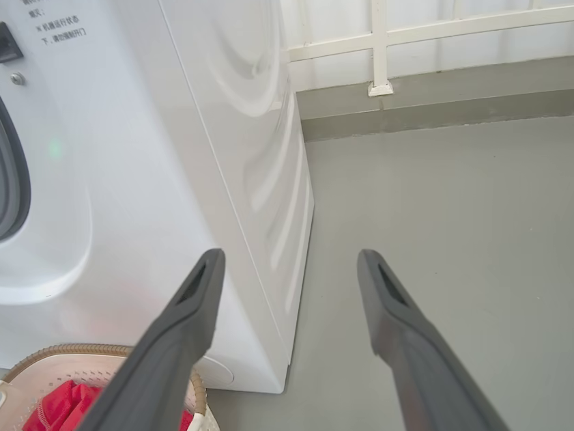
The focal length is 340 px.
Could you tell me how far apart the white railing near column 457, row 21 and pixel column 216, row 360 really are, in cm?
109.6
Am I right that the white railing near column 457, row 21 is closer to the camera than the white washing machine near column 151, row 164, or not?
No.
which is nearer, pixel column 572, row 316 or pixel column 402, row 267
pixel column 572, row 316
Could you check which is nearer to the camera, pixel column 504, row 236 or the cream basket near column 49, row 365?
cream basket near column 49, row 365
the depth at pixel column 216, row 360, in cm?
39.9
